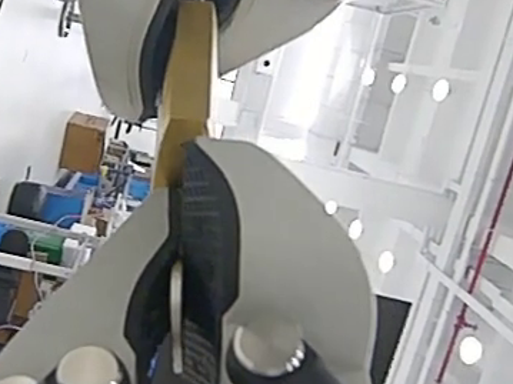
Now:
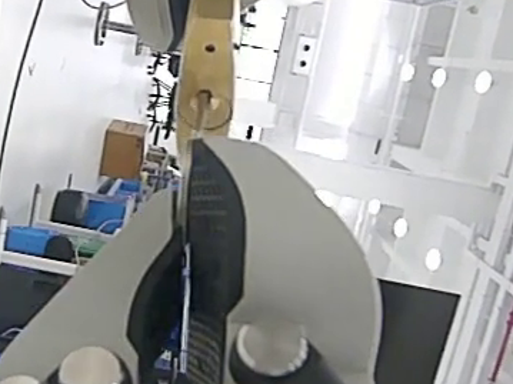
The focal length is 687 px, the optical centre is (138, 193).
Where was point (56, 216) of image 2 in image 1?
[13, 208]
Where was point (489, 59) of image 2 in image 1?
[447, 67]
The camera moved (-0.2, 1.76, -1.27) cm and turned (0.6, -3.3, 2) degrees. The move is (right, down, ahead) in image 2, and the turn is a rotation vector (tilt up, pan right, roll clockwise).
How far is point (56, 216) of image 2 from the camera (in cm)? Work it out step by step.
Same point in image 1: (13, 208)
Lens distortion: small
With the camera's turn undone = (13, 208) rotated by (-0.6, 3.3, -2) degrees = (54, 219)
Shift in y = 219 - 216 = 3 px, too small to triangulate
Depth by eye ≈ 466.0 cm
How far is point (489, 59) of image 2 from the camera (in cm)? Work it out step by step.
Same point in image 1: (447, 67)
Lens distortion: small
With the camera's turn undone = (447, 67) rotated by (-0.6, 3.3, -2) degrees = (491, 59)
Shift in x = 491 - 489 = 2 px, too small to triangulate
Depth by eye ≈ 726.5 cm
